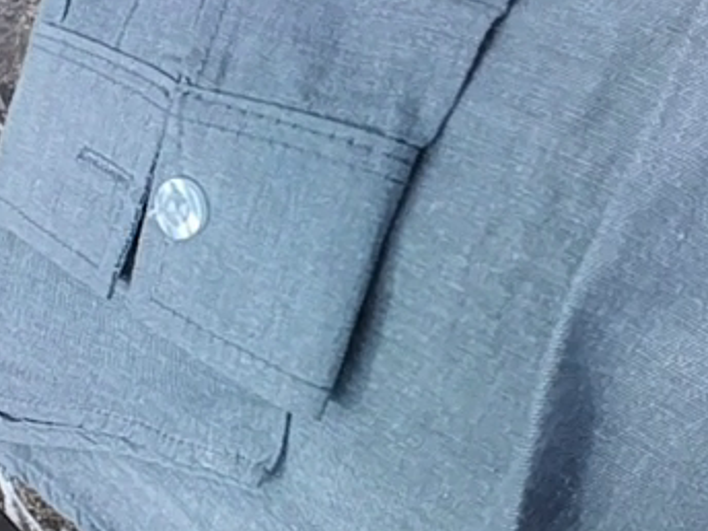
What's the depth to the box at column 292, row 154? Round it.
I can't find the box in this picture.
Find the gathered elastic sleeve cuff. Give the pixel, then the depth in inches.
I can't answer that: there isn't a gathered elastic sleeve cuff in the photo.
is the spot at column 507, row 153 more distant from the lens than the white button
no
